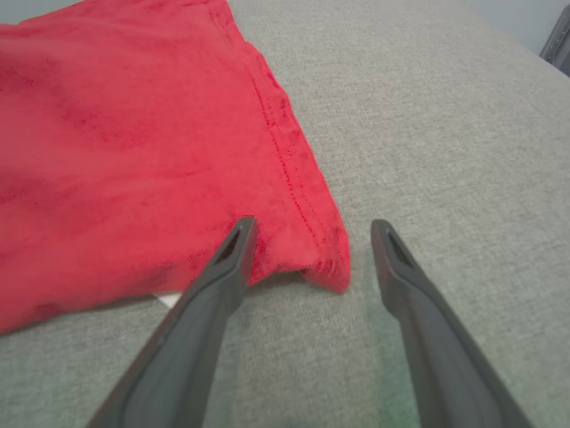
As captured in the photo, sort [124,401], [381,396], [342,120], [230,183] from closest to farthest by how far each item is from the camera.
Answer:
[124,401] < [381,396] < [230,183] < [342,120]

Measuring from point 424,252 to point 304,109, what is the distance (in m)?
0.098

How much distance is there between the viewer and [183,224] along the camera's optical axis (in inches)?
4.52

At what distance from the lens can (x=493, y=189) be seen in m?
0.122

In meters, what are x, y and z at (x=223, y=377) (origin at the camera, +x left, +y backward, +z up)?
(0.019, -0.091, -0.050)

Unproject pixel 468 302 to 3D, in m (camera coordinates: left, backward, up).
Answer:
(-0.065, -0.096, -0.031)

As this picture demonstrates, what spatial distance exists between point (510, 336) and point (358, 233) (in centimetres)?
6.3

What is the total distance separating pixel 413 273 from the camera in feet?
0.257

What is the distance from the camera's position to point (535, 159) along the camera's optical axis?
13.1cm

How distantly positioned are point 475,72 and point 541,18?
2.338ft

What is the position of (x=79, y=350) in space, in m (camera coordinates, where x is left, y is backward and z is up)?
(0.064, -0.095, -0.042)

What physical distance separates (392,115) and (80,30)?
9.21 inches

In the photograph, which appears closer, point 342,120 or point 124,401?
point 124,401

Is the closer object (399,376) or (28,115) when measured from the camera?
(399,376)

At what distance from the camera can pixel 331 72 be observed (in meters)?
0.179

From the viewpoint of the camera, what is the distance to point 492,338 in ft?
0.293

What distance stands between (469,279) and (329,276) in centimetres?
5.3

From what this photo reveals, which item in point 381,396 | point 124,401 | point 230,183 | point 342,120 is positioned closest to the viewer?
point 124,401

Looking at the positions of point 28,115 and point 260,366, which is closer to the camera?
point 260,366

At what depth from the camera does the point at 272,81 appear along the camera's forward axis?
166mm

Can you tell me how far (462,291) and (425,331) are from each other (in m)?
0.047

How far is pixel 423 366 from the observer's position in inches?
2.38

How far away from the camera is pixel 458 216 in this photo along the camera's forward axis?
0.115 meters
